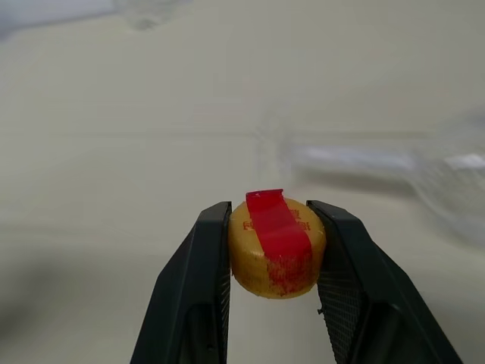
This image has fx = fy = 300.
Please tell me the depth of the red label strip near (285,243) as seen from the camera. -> Roughly 7.2 cm
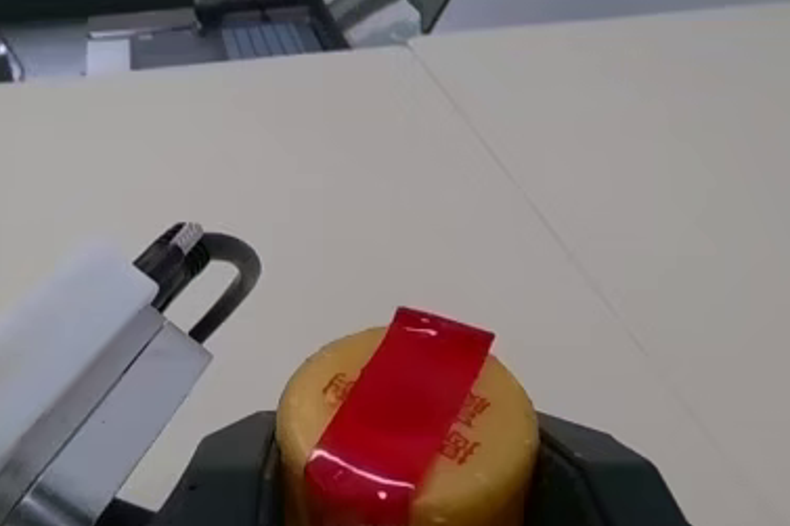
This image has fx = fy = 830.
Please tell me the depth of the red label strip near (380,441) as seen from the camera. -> Roughly 8.4 cm
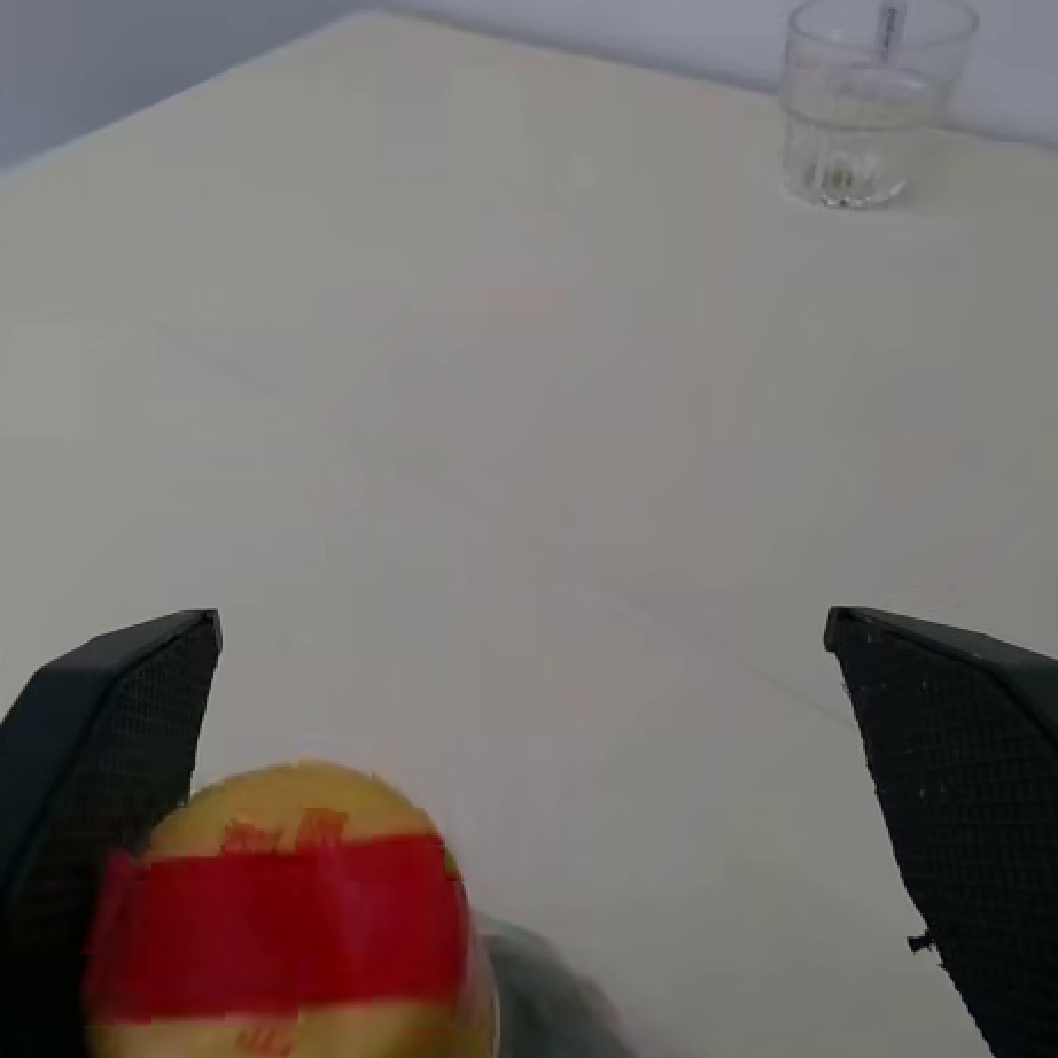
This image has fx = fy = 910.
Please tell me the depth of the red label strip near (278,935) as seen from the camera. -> Roughly 6.8 cm
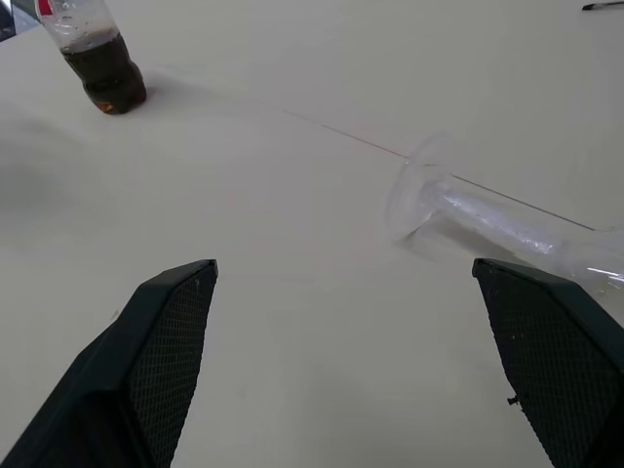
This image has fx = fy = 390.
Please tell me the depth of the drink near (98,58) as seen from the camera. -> Roughly 37.1 cm
